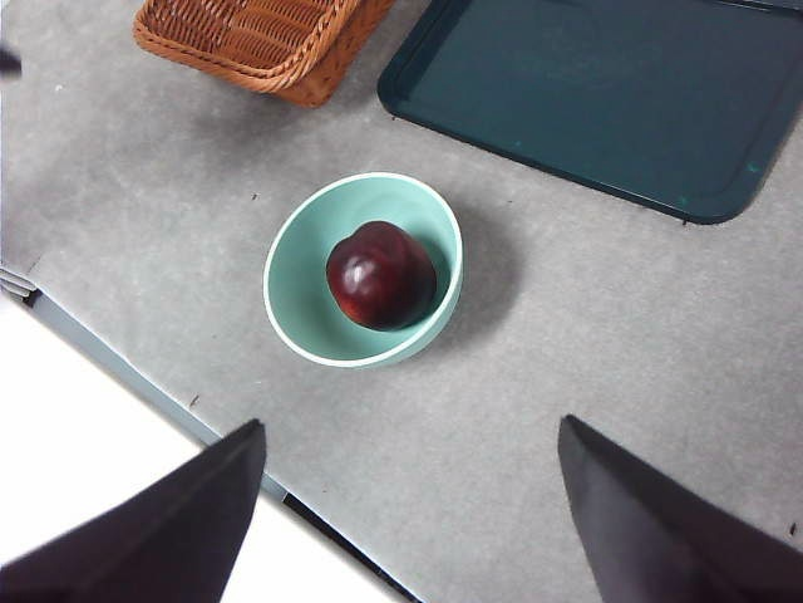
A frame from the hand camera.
the teal bowl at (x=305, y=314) lateral side vs the fingertips: left
the dark tray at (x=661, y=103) lateral side vs the fingertips: right
the dark tray observed depth: 355 mm
EE-frame vertical error the dark tray: up 58 mm
fingers to the teal bowl forward along the approach axis: 206 mm
